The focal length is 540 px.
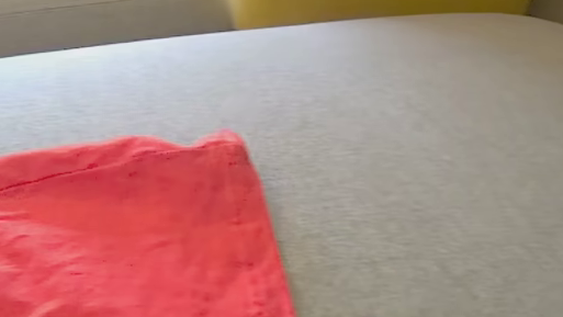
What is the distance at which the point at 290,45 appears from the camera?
403mm

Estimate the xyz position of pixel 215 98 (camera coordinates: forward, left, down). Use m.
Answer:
(0.331, 0.039, -0.034)

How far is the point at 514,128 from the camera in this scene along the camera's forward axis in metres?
0.319

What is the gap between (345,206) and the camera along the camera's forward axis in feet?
0.837

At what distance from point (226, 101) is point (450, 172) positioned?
5.12 inches

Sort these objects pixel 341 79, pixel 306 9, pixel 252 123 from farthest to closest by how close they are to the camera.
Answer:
pixel 306 9 → pixel 341 79 → pixel 252 123

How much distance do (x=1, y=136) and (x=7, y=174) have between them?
2.12 inches

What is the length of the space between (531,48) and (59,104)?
1.059 feet

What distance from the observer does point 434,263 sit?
22.9cm

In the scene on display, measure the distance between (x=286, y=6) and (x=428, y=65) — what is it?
247 mm

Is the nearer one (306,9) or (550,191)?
(550,191)

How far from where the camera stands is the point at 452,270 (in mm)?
227

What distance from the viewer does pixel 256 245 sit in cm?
22.3

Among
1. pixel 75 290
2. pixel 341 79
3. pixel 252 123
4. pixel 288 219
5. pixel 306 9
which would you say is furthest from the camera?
pixel 306 9

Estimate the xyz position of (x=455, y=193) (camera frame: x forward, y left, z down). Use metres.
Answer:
(0.267, -0.083, 0.017)

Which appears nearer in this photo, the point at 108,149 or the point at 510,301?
the point at 510,301

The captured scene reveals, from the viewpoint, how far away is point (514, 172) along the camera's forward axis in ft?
0.935

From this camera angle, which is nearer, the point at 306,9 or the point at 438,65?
the point at 438,65

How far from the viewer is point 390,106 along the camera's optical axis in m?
0.329

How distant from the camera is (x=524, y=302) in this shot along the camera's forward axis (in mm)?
216

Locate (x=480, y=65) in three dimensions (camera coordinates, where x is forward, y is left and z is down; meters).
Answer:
(0.387, -0.129, -0.058)

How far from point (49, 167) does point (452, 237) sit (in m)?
0.183

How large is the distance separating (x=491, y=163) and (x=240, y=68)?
0.164 meters
